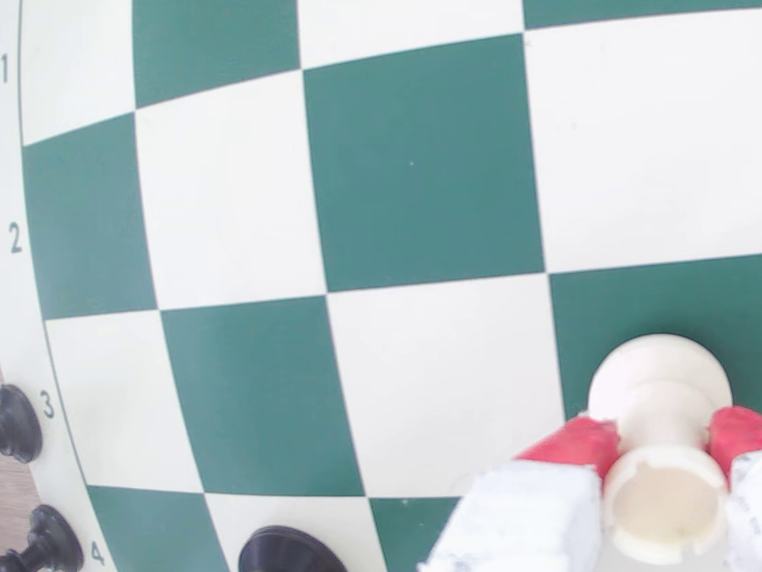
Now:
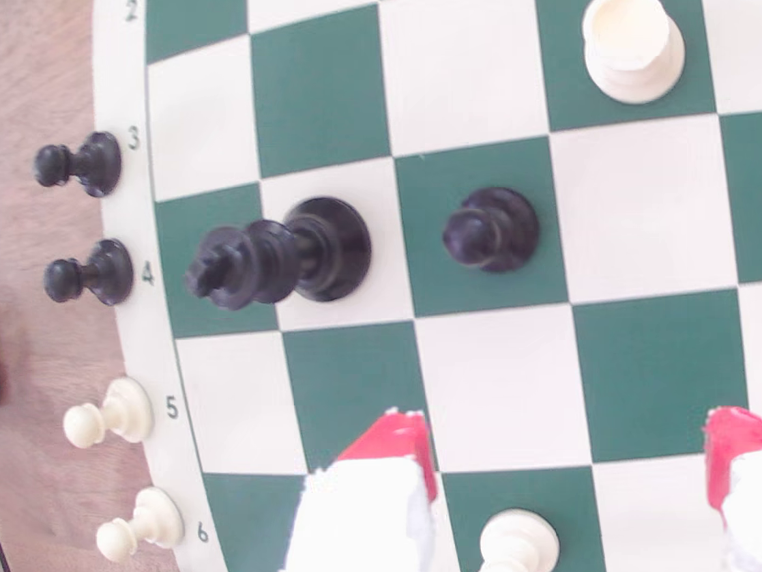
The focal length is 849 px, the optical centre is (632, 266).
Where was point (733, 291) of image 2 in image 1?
out of view
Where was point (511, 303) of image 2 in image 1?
out of view
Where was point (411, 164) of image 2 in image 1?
[396, 512]
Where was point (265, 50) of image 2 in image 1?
[184, 339]
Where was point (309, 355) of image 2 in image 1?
out of view
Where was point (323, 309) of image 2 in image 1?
out of view
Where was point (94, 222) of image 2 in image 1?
[29, 480]
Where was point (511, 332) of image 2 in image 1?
out of view
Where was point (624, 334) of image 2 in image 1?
out of view
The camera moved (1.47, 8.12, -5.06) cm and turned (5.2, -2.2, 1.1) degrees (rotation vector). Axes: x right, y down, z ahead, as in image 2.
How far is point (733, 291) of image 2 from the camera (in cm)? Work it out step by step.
Same point in image 1: out of view, so can't triangulate
Estimated depth: about 18.7 cm
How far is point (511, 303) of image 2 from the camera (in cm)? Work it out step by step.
Same point in image 1: out of view, so can't triangulate
Estimated depth: about 19.0 cm
